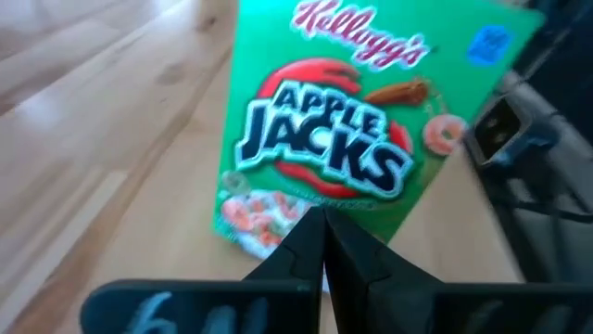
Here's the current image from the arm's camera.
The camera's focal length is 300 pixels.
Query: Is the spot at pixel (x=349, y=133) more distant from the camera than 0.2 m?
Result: No
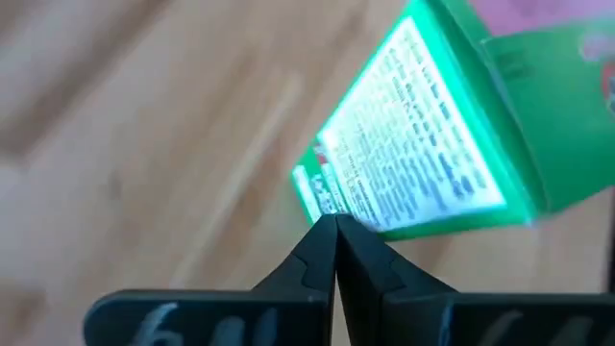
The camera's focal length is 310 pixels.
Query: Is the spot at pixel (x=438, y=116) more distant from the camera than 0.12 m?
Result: No
